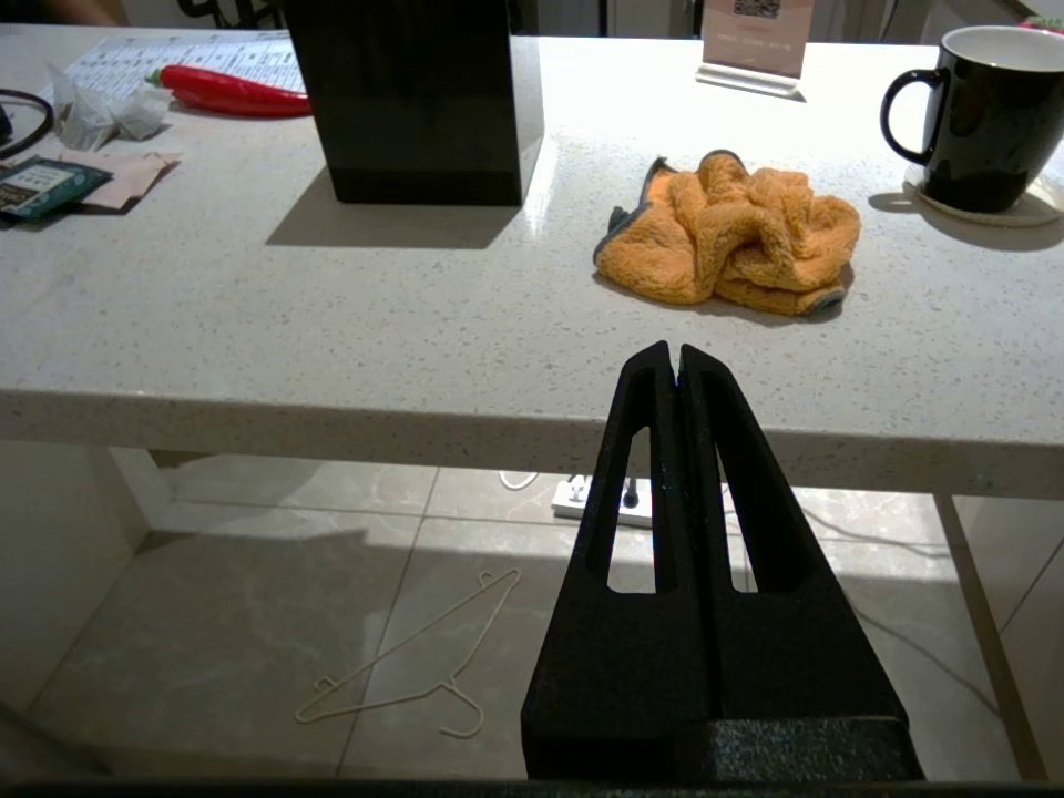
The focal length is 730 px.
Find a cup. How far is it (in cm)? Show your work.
Position in the image: (994, 105)
Edge pixels: (918, 68), (1055, 150)
Apparent size = √((1055 − 918)² + (150 − 68)²) = 160 px
Real size ≈ 10.3 cm
Distance = focal length × real size / apparent size = 730 × 10.3 / 160 = 47.0 cm
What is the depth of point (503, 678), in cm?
116.8
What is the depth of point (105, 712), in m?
1.122
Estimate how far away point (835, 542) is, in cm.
135.5
